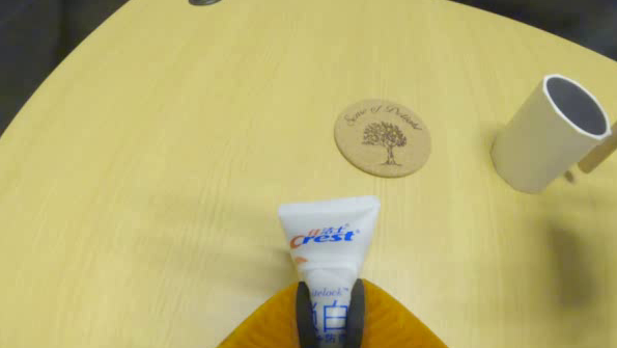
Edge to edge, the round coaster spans eleven centimetres.
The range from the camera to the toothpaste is fifteen centimetres.
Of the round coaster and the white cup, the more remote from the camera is the round coaster.
